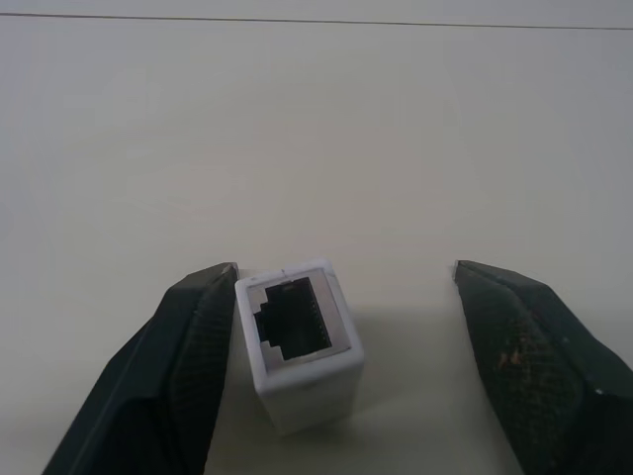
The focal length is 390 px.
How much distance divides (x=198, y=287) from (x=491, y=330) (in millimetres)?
62

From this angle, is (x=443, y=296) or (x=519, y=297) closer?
(x=519, y=297)

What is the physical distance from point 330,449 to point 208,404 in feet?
0.10

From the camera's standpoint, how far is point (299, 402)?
78 millimetres

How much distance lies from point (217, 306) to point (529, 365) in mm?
63

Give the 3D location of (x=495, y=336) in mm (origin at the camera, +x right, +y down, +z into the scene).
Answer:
(36, 20, 78)

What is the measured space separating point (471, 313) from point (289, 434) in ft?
0.17

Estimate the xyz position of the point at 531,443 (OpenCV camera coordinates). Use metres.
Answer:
(0.036, 0.035, 0.066)

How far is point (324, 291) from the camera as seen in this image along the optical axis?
81mm

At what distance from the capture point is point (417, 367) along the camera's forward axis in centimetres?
9.3

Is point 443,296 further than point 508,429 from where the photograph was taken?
Yes

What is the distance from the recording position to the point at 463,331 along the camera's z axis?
0.10 meters

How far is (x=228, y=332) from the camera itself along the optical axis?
0.306 ft

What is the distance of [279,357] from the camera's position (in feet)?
0.24

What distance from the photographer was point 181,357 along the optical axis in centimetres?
6.4

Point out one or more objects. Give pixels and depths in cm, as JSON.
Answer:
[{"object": "white coupler", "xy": [302, 345], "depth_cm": 8.0}]

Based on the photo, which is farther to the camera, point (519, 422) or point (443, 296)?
point (443, 296)

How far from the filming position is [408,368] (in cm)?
9.3
